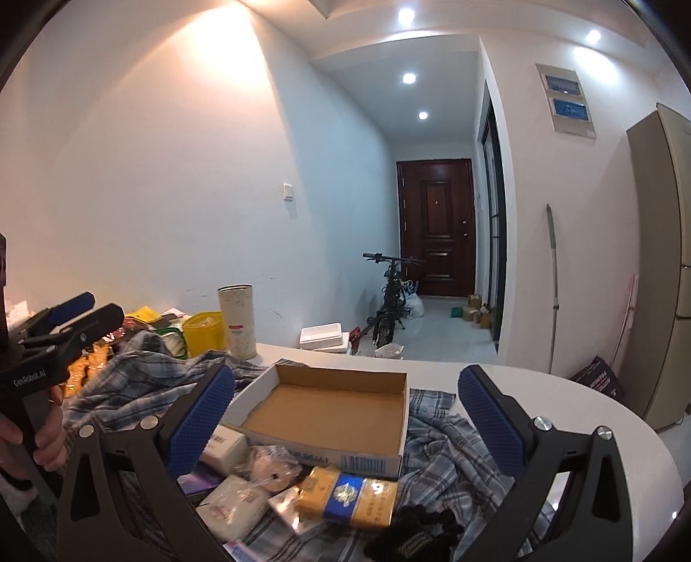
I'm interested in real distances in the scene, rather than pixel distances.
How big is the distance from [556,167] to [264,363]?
1667mm

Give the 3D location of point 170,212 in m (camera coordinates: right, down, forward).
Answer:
(-0.635, -0.277, 0.789)

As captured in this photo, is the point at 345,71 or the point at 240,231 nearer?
the point at 240,231

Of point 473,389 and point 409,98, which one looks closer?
point 473,389

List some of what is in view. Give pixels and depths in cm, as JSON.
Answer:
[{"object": "empty open cardboard box", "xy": [333, 415], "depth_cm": 36.9}, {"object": "plaid cloth", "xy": [441, 436], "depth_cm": 28.3}, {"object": "yellow tub", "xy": [205, 328], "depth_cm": 55.9}, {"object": "white table", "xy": [561, 389], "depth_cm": 34.7}, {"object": "tall white canister", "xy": [237, 320], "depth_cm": 56.1}]

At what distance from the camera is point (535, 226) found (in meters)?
1.143

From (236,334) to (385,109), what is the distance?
3018 millimetres

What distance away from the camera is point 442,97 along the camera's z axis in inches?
82.67

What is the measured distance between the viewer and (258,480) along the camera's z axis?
0.216m

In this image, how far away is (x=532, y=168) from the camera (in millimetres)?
1081

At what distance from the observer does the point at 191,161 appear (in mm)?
833

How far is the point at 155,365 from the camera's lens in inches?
14.61

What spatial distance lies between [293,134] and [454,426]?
1.681 metres

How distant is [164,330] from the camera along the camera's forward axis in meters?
0.612

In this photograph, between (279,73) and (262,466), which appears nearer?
(262,466)

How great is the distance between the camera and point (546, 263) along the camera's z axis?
1.146 meters

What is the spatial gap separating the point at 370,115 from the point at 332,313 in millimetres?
2404

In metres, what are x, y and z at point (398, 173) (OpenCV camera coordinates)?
(0.886, -1.877, 3.977)
